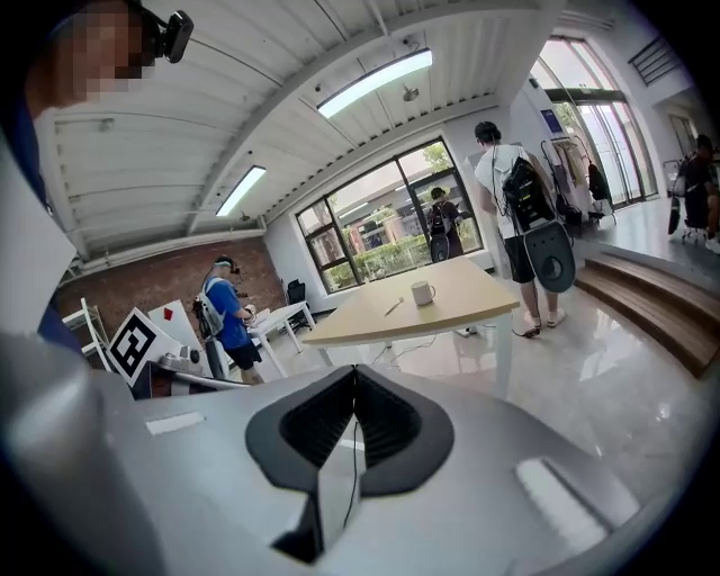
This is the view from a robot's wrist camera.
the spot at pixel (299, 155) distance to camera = 2.1 m
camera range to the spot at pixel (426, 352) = 1.4 m
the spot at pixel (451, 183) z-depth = 2.4 m
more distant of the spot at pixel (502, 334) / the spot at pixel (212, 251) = the spot at pixel (212, 251)
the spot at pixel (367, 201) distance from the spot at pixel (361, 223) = 0.4 m
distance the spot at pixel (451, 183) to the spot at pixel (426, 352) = 2.7 m
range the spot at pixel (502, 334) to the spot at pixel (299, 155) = 3.0 m
